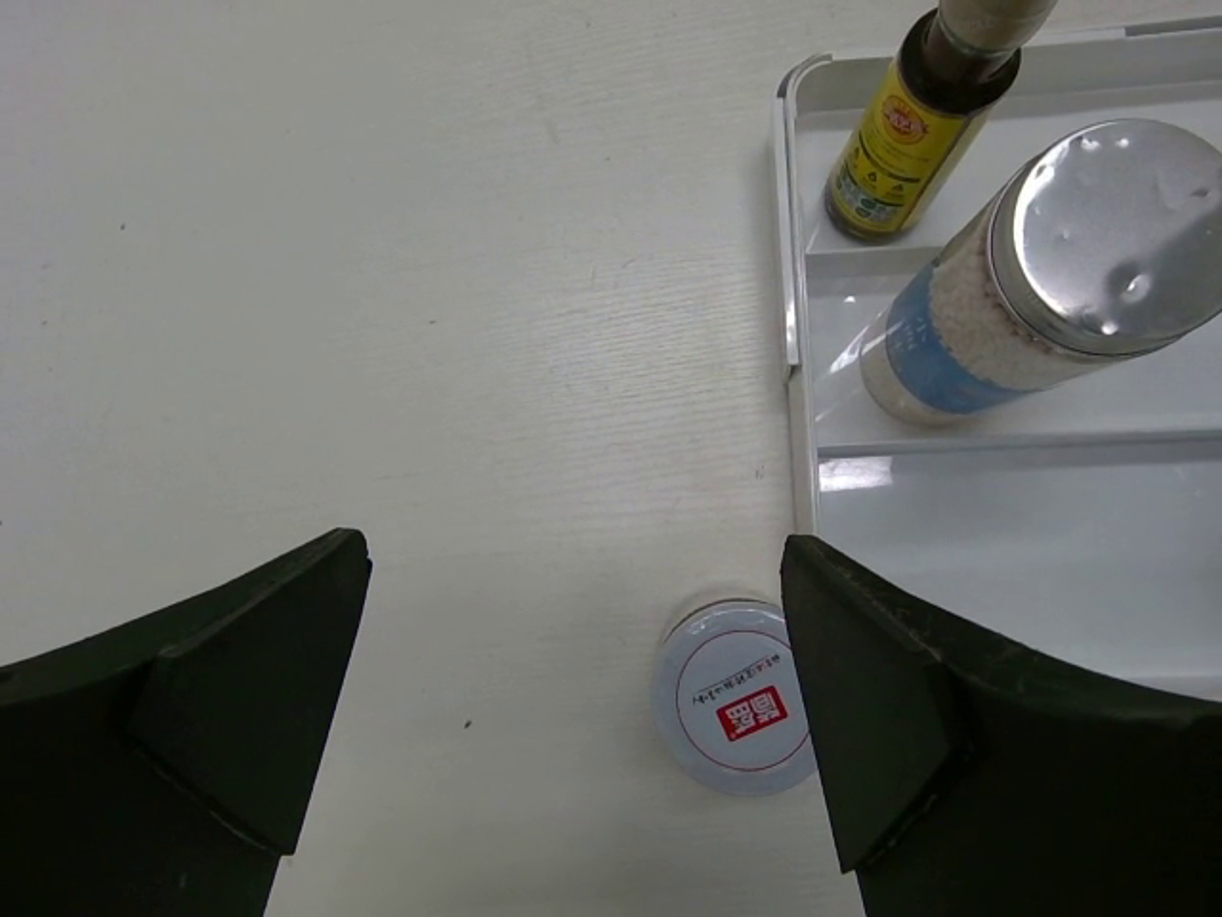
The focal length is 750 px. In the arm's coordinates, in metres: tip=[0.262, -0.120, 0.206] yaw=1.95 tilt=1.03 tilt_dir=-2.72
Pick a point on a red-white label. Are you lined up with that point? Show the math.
Red-white label: pixel (760, 707)
Where the gripper would land if lowered straight down: (620, 565)
Gap right in the image: about 0.049 m
Gap up in the image: about -0.047 m
Image right, in the arm's axes = (cos(yaw), sin(yaw)) = (cos(1.95), sin(1.95)) = (-0.370, 0.929)
Image up, in the arm's axes = (-sin(yaw), cos(yaw)) = (-0.929, -0.370)
Move = gap right * image right + gap up * image up = 0.049 * (-0.370, 0.929) + (-0.047) * (-0.929, -0.370) = (0.026, 0.063) m
New position = tip + move = (0.262, -0.120) + (0.026, 0.063) = (0.288, -0.057) m
Length of the move = sqrt(0.026^2 + 0.063^2) = 0.068 m
Lined up (within 0.02 m)? 0.068 >= 0.02, so no
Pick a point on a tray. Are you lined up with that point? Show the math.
Tray: pixel (1058, 520)
Where the gripper would land if lowered straight down: (620, 565)
Gap right in the image: about 0.190 m
Gap up in the image: about 0.019 m
Image right, in the arm's axes = (cos(yaw), sin(yaw)) = (cos(1.95), sin(1.95)) = (-0.370, 0.929)
Image up, in the arm's axes = (-sin(yaw), cos(yaw)) = (-0.929, -0.370)
Move = gap right * image right + gap up * image up = 0.190 * (-0.370, 0.929) + 0.019 * (-0.929, -0.370) = (-0.088, 0.169) m
New position = tip + move = (0.262, -0.120) + (-0.088, 0.169) = (0.174, 0.049) m
Length of the move = sqrt((-0.088)^2 + 0.169^2) = 0.191 m
Lined up (within 0.02 m)? 0.191 >= 0.02, so no
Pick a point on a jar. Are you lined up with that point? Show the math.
Jar: pixel (1089, 266)
Where the gripper would land if lowered straight down: (620, 565)
Gap right in the image: about 0.124 m
Gap up in the image: about 0.070 m
Image right, in the arm's axes = (cos(yaw), sin(yaw)) = (cos(1.95), sin(1.95)) = (-0.370, 0.929)
Image up, in the arm's axes = (-sin(yaw), cos(yaw)) = (-0.929, -0.370)
Move = gap right * image right + gap up * image up = 0.124 * (-0.370, 0.929) + 0.070 * (-0.929, -0.370) = (-0.111, 0.089) m
New position = tip + move = (0.262, -0.120) + (-0.111, 0.089) = (0.151, -0.031) m
Length of the move = sqrt((-0.111)^2 + 0.089^2) = 0.142 m
Lined up (within 0.02 m)? 0.142 >= 0.02, so no
